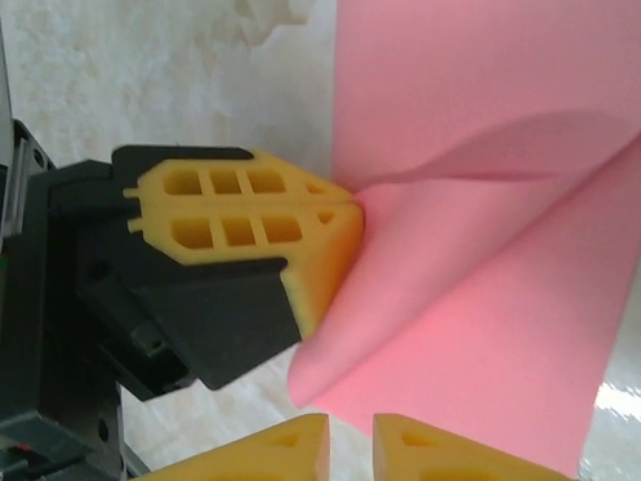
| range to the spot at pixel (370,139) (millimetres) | 153 |
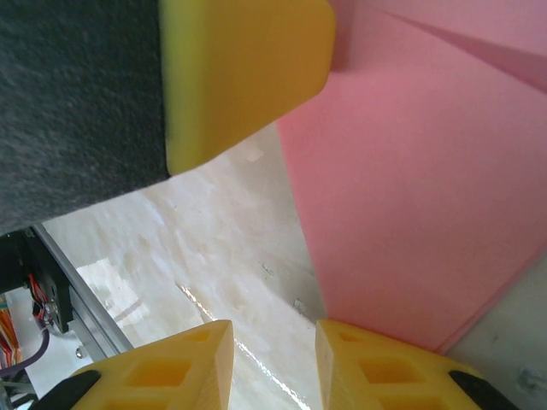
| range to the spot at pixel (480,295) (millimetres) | 64 |
